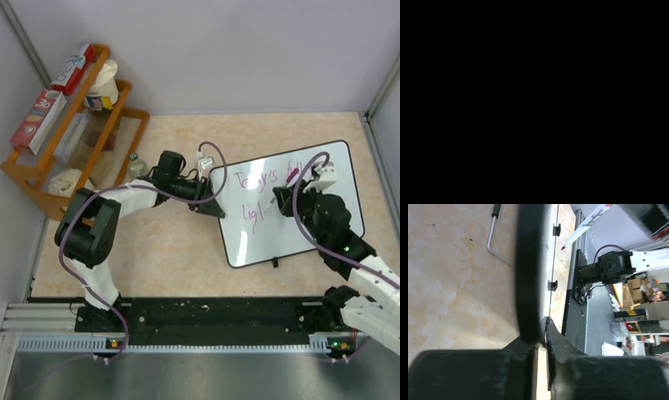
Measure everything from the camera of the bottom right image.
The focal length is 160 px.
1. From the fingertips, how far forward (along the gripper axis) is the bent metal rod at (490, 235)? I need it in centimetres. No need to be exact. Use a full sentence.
Ignoring sideways offset, the bent metal rod at (490, 235) is ahead of the fingertips along the gripper's axis by 16 centimetres.
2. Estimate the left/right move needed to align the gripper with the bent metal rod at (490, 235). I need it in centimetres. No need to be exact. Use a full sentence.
For the fingers to line up with the bent metal rod at (490, 235), the hand should shift 8 centimetres to the left.
